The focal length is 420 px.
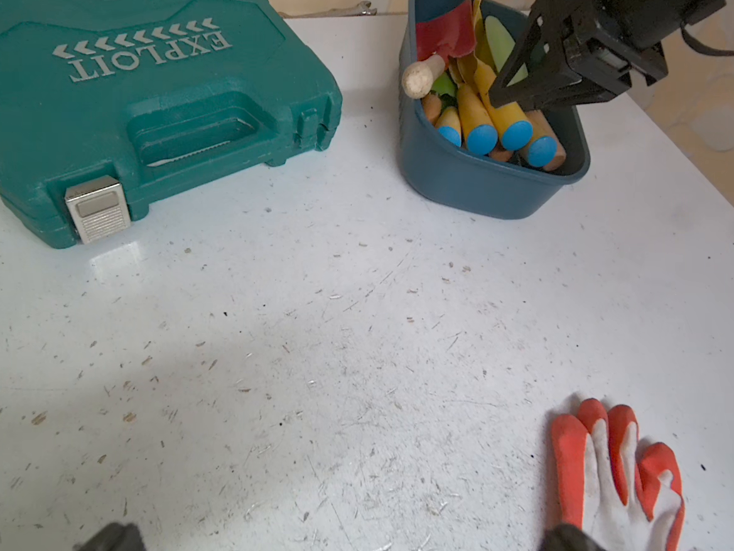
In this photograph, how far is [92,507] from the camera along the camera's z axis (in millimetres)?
201

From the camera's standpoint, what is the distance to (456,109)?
38.9cm

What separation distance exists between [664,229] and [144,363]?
20.66 inches

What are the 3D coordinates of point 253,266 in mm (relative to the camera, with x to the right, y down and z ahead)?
(-83, -5, 304)

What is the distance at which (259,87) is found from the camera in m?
0.32

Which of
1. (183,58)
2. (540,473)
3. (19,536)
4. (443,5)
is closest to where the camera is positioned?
(19,536)

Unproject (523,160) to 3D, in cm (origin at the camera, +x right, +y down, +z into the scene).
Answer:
(13.9, -9.4, 39.4)

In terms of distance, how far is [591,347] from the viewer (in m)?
0.36

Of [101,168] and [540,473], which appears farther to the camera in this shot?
[540,473]

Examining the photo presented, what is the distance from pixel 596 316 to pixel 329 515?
0.28 meters

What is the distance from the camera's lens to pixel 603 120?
1.857 ft

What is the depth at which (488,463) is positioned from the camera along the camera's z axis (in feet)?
0.92

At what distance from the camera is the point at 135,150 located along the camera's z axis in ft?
0.93

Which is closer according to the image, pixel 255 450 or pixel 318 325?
pixel 255 450

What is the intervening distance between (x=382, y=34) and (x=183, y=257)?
1.208 ft

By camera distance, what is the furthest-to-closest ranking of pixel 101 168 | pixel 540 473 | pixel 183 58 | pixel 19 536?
pixel 183 58 → pixel 540 473 → pixel 101 168 → pixel 19 536

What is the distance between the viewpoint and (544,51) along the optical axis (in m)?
0.35

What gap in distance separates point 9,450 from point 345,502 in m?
0.18

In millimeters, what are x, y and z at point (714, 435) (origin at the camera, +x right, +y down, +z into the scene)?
(283, 124, 354)

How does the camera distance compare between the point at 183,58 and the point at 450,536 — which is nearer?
the point at 450,536

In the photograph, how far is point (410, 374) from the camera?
29.8cm

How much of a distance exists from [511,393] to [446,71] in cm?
27.3

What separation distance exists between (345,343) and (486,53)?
30.7cm
